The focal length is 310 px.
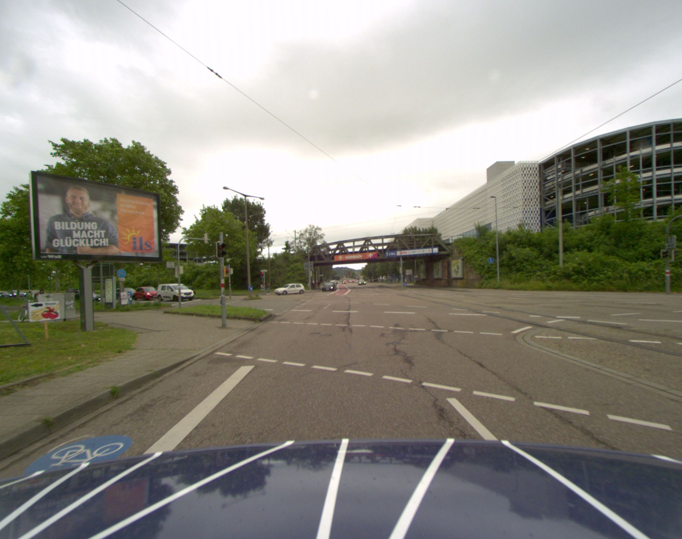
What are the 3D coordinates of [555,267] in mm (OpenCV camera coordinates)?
(21648, -160, 31100)

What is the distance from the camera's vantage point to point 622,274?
25.7m

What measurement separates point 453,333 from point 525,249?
32.2 m

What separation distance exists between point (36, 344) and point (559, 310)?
18633 mm

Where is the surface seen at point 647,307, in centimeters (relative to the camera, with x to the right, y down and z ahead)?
(1366, 170, 1360)

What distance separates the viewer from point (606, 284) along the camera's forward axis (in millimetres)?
25811

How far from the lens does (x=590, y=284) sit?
1056 inches

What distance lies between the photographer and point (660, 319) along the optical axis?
403 inches

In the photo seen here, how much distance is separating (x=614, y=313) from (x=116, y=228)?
63.6 feet

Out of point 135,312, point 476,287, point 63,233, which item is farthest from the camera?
point 476,287

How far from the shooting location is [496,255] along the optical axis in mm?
37990

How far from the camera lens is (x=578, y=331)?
869 centimetres

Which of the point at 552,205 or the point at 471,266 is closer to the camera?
the point at 471,266

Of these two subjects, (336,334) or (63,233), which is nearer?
(336,334)

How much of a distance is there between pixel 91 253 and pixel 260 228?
47.2 m

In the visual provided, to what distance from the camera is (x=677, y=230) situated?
97.1ft

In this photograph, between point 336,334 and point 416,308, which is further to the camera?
point 416,308

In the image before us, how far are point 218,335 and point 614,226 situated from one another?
39.3 metres

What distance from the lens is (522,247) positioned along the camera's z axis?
115ft

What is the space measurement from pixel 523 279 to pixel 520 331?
26021 millimetres

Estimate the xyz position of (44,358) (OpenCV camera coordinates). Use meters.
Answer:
(-6.60, 2.00, 6.95)

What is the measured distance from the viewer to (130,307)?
859 inches

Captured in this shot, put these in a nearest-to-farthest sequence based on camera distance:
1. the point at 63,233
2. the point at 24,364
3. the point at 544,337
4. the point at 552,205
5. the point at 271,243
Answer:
the point at 24,364
the point at 544,337
the point at 63,233
the point at 271,243
the point at 552,205
